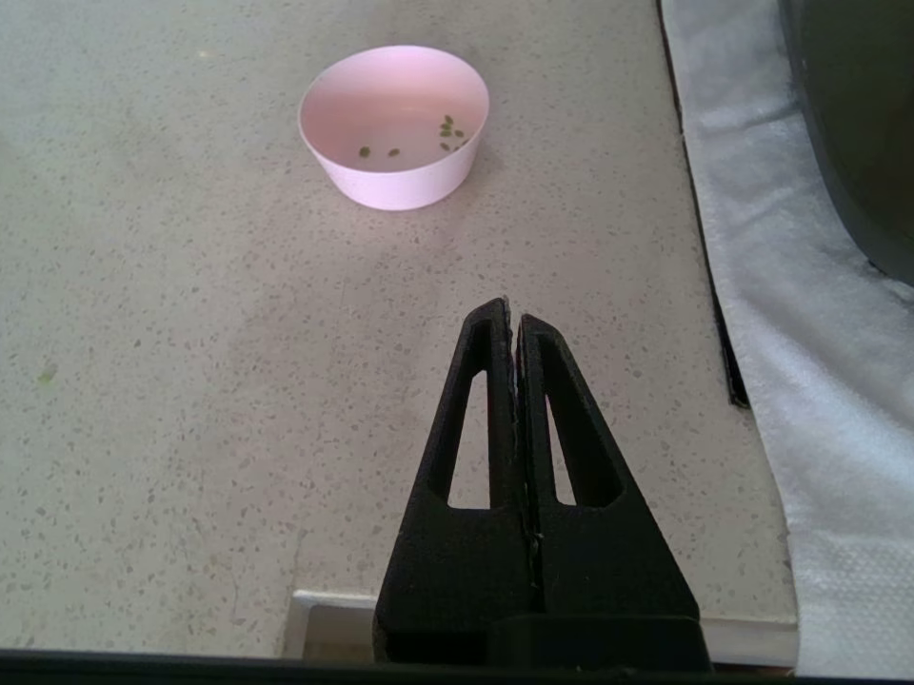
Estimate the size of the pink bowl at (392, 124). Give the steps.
Physical span ≈ 12.2 cm
Opposite edges: (303, 96), (476, 151)
Apparent span = sqrt((476 - 303)^2 + (151 - 96)^2) = 182 px
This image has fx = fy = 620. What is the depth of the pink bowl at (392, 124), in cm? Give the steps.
Distance from the camera = focal length * physical span / apparent span = 620 * 12.2 / 182 = 41.6 cm
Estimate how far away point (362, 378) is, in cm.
35.2
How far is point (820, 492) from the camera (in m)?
0.30
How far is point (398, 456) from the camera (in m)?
0.33
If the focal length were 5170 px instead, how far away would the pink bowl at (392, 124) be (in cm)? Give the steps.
Distance from the camera = focal length * physical span / apparent span = 5170 * 12.2 / 182 = 346.6 cm
